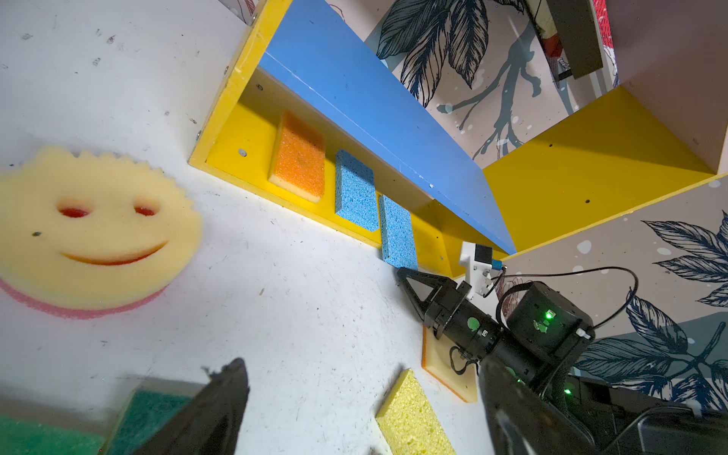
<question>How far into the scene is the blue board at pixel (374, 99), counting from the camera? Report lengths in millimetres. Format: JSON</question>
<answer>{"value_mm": 298}</answer>
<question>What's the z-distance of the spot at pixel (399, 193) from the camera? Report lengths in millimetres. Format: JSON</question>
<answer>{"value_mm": 538}</answer>
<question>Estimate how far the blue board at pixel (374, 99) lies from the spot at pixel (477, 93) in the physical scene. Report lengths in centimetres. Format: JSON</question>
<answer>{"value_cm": 43.6}</answer>
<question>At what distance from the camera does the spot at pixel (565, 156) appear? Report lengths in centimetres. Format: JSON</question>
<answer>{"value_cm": 46.6}</answer>
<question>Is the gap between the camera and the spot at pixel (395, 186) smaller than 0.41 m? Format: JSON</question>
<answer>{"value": false}</answer>
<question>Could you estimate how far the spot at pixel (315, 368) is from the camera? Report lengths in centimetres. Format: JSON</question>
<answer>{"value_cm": 26.1}</answer>
